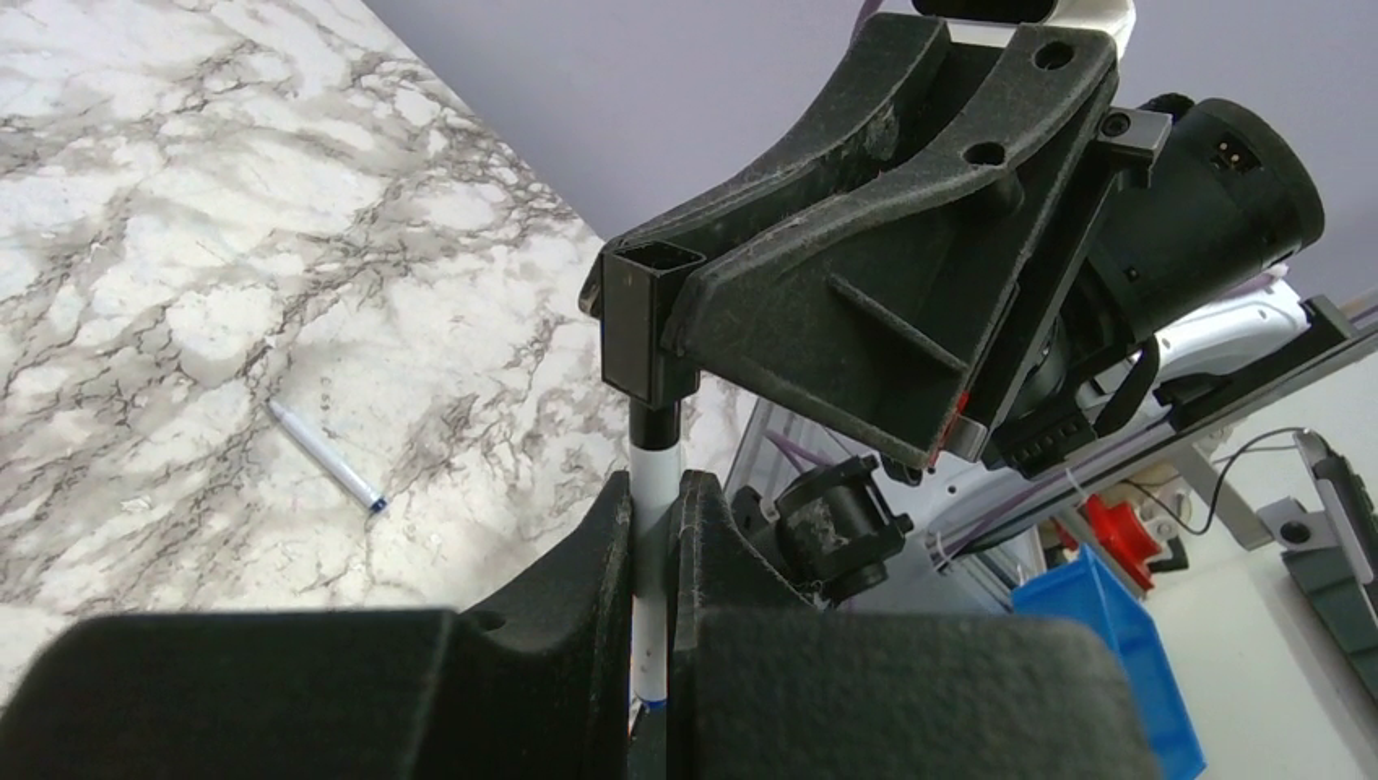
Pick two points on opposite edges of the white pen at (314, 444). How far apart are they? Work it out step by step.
True size: about 8.3 cm
Opposite edges: (269, 401), (382, 509)
Size in the image = sqrt((382 - 269)^2 + (509 - 401)^2) = 156 px
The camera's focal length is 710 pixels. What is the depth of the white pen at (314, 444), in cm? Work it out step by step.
Distance = focal length * true size / size in the image = 710 * 8.3 / 156 = 37.8 cm
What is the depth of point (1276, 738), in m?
1.899
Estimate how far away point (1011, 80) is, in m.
0.148
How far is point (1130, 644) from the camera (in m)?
0.861
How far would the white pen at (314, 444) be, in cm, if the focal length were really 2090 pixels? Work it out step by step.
Distance = focal length * true size / size in the image = 2090 * 8.3 / 156 = 111.2 cm
